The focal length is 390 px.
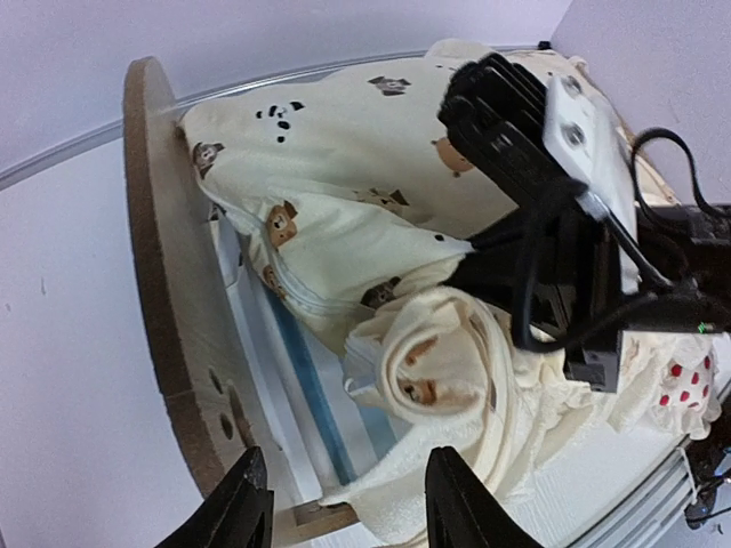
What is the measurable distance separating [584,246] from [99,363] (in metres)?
0.440

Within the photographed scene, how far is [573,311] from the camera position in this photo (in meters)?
0.137

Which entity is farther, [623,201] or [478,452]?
[478,452]

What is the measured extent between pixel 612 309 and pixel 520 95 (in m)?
0.082

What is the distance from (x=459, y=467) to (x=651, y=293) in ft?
0.320

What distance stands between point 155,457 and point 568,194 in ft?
1.330

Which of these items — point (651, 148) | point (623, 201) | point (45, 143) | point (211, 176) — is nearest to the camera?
point (623, 201)

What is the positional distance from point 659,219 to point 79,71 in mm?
605

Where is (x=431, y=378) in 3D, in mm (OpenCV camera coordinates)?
(34, 49, 165)

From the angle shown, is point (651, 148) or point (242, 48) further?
point (651, 148)

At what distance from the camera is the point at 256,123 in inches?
9.47

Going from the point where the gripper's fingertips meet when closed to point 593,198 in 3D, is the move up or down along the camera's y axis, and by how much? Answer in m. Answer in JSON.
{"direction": "up", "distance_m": 0.073}

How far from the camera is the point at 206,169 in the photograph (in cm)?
22.7

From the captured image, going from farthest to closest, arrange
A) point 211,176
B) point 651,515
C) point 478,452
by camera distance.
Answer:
point 651,515 > point 211,176 > point 478,452

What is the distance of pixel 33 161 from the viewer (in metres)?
0.440

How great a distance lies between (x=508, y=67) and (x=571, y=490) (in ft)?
1.508

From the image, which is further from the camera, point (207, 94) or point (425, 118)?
point (207, 94)

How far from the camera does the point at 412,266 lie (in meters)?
0.189

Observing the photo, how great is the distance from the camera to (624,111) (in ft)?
1.962

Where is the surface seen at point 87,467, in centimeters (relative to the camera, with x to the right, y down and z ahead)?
(-28.3, 21.1, 30.7)

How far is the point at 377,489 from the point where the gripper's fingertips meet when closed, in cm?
8.2

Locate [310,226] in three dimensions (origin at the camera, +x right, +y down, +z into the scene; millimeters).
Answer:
(-24, -22, 205)

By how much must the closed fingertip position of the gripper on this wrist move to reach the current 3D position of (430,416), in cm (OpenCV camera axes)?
(3.3, 1.2, 6.6)

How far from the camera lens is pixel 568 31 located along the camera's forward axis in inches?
25.33

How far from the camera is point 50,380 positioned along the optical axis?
0.334m

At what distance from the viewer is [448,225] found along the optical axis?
231mm

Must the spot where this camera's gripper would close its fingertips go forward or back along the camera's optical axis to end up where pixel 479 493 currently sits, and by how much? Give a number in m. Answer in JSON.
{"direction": "back", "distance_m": 0.024}
